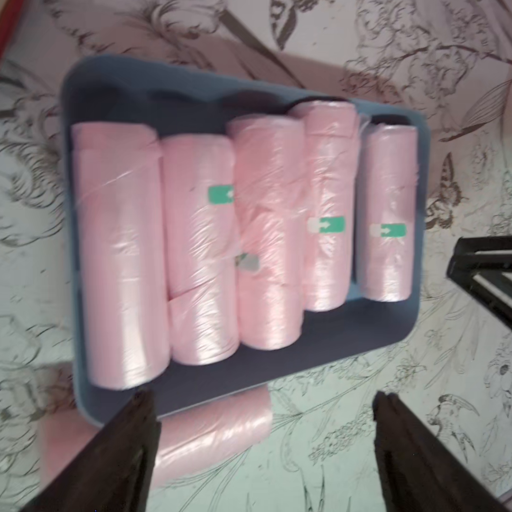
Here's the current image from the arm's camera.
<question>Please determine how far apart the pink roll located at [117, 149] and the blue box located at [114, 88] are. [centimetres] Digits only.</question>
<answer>4.9</answer>
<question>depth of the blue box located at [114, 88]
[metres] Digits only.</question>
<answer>0.180</answer>
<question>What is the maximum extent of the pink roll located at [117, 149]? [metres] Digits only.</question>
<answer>0.126</answer>
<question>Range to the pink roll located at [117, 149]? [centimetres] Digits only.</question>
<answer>15.4</answer>
